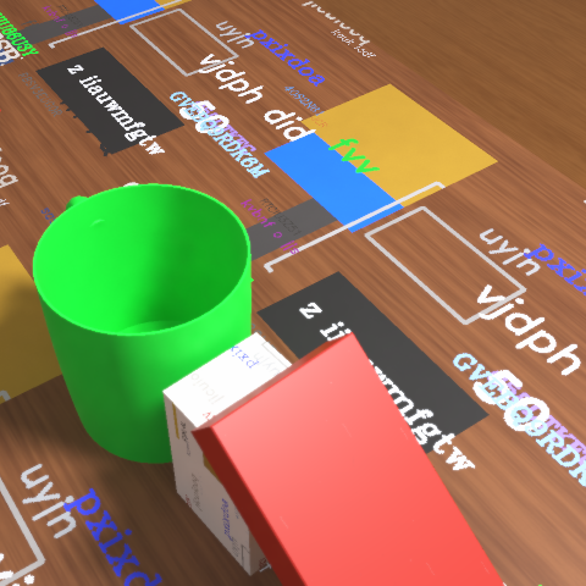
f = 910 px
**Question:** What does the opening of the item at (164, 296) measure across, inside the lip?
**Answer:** 79 mm

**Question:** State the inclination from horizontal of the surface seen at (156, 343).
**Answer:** 90°

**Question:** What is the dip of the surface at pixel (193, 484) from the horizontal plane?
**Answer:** 90°

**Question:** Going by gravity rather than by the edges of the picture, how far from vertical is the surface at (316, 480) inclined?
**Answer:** 53°

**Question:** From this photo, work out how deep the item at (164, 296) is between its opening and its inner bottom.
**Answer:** 78 mm

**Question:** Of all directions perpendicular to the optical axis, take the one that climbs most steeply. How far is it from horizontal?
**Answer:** 44°

